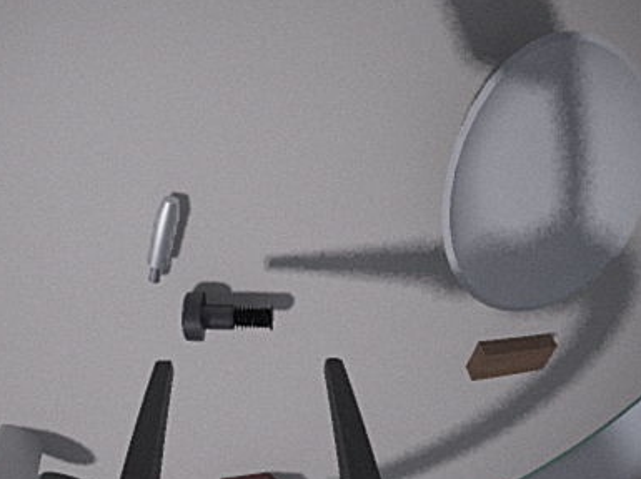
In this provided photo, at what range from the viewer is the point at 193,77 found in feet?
0.375

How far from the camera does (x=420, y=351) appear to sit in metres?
0.206

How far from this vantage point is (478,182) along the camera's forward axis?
0.479 feet

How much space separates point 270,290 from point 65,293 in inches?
4.14

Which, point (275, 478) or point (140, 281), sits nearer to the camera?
point (140, 281)

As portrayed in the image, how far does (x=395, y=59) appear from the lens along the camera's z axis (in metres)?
0.121

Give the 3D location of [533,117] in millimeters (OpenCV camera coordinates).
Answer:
(91, -53, 134)

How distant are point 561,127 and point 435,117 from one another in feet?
0.209

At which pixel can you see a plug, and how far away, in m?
(162, 237), 0.134 m

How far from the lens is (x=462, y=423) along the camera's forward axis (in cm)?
26.8

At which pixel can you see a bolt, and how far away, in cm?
(218, 316), 15.2 cm

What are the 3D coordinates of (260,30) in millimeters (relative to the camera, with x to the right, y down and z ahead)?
(-17, -71, 110)

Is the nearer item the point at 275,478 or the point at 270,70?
the point at 270,70

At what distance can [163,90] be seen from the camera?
0.375 ft

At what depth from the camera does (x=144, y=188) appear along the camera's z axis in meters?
0.132

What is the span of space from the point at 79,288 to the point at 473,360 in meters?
0.231

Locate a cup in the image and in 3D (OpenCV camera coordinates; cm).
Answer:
[7, 476], at (-24.8, 19.0, 17.2)

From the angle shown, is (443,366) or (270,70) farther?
(443,366)

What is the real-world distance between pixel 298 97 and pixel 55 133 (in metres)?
0.094

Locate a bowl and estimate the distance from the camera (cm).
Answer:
(548, 172), 14.8 cm

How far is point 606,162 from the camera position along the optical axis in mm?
144

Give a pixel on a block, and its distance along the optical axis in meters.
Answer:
(510,356), 0.204 meters
